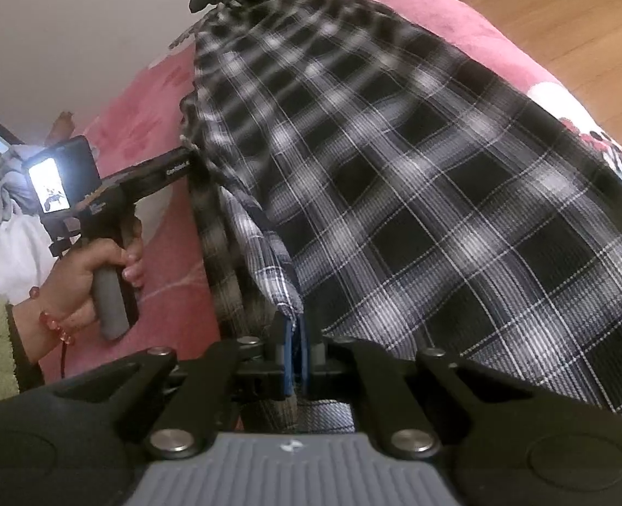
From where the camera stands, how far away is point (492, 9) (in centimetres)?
105.6

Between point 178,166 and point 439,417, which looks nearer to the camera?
point 439,417

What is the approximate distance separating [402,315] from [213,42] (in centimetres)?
56.3

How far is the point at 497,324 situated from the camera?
0.543 feet

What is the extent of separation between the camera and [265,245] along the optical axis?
0.837 ft

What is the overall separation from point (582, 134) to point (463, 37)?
0.143 metres

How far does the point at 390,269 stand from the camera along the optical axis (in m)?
0.212

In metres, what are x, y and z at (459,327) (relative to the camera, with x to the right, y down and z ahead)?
(0.068, 0.035, 0.176)

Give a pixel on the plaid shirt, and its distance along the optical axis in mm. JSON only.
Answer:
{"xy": [448, 194], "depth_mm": 209}

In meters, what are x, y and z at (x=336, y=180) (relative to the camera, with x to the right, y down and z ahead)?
(0.017, -0.048, 0.266)

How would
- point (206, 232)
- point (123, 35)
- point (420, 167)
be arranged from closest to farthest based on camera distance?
1. point (420, 167)
2. point (206, 232)
3. point (123, 35)

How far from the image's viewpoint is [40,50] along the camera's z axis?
1.437m

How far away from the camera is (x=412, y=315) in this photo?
7.62 inches

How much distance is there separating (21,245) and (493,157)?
2.097ft

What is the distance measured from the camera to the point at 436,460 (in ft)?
0.182

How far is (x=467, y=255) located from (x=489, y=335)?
4.2 centimetres

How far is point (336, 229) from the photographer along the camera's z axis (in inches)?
9.75

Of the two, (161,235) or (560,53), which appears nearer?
(161,235)
